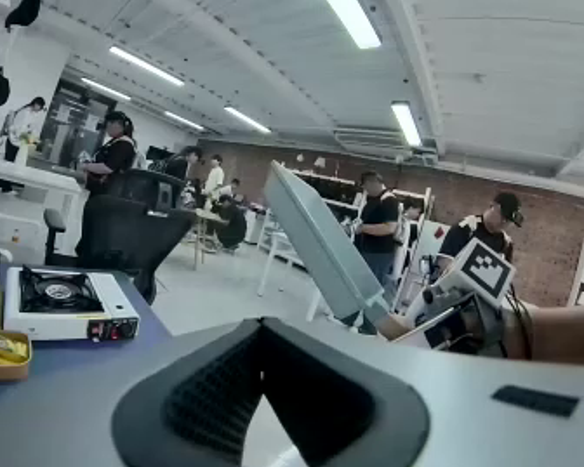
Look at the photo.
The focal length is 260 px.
Which is farther out, point (x=233, y=146) or point (x=437, y=228)? When point (x=233, y=146) and point (x=437, y=228) are compared by camera distance, the farther is point (x=233, y=146).
Give me the depth of point (x=400, y=98). [meters] Point (x=400, y=98) is at a depth of 2.94 meters.
How much deeper does point (x=374, y=58) sit in the image than point (x=98, y=207)? [meters] With point (x=98, y=207) set to zero depth, point (x=374, y=58) sits at 1.53 meters.
Let me know the depth of point (x=407, y=127). [meters] Point (x=407, y=127) sits 2.95 meters from the camera.
the depth at point (x=411, y=138)? [meters] From the viewpoint of this photo, point (x=411, y=138) is 3.21 meters away.
